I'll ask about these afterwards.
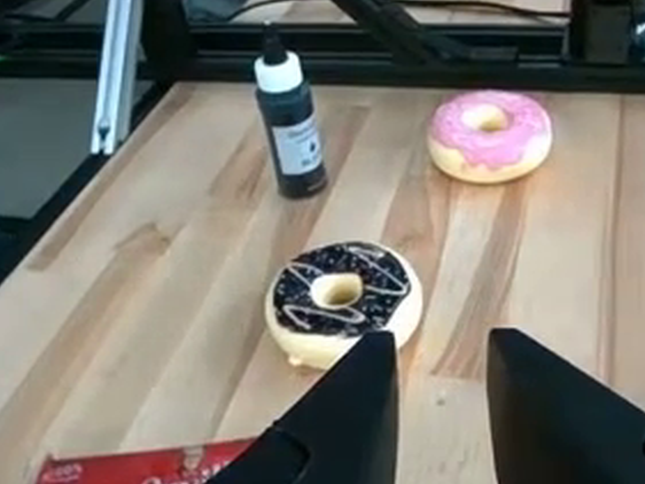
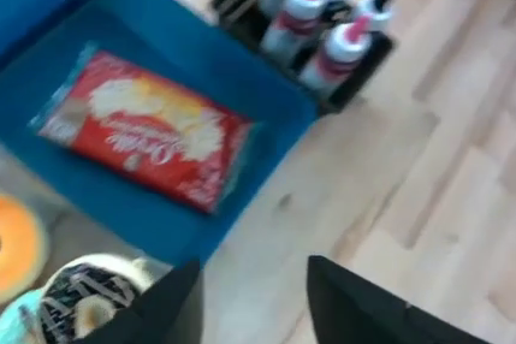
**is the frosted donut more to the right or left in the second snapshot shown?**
left

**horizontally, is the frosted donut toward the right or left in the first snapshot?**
right

